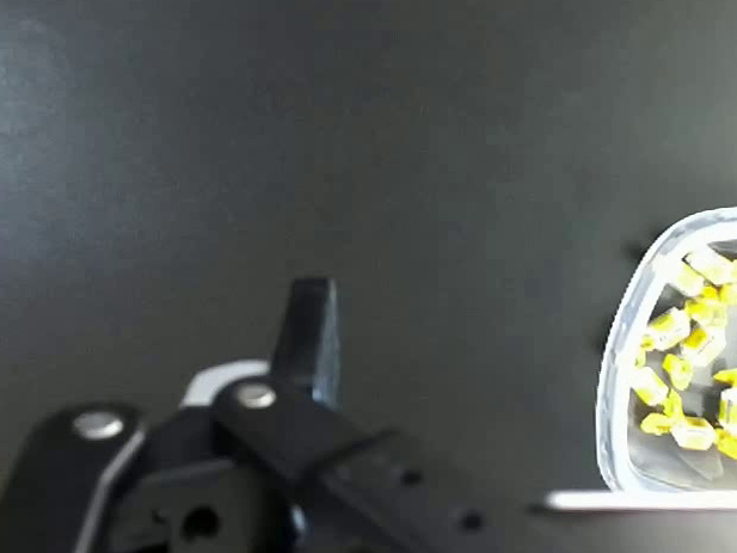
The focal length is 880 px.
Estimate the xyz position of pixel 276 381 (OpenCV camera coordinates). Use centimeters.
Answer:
(-1.2, 1.4, 12.0)

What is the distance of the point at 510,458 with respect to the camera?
0.51 meters

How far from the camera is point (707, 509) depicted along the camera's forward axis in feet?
0.31

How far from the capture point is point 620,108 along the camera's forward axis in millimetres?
465

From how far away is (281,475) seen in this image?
0.332 feet

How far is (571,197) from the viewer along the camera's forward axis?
0.48 metres

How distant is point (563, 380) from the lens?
504 mm

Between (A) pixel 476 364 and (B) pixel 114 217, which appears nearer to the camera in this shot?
(B) pixel 114 217

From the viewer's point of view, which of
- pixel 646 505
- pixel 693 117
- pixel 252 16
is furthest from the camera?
pixel 693 117

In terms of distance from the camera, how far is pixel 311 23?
435mm

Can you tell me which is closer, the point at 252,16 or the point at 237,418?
the point at 237,418

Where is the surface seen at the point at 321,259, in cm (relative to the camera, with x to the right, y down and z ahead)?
(-2.4, -0.9, 46.8)

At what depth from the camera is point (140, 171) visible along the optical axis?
1.458 feet

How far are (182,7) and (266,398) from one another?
35.2 centimetres

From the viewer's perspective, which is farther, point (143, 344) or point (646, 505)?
point (143, 344)

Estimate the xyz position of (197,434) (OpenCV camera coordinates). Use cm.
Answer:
(-2.2, 2.0, 11.6)

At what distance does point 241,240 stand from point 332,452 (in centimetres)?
36.7

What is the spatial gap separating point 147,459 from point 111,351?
1.219 ft

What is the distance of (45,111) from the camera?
17.00 inches

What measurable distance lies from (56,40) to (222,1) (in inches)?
3.18

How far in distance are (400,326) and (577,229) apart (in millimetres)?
112

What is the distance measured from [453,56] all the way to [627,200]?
5.02 inches

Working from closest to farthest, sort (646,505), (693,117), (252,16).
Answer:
(646,505)
(252,16)
(693,117)
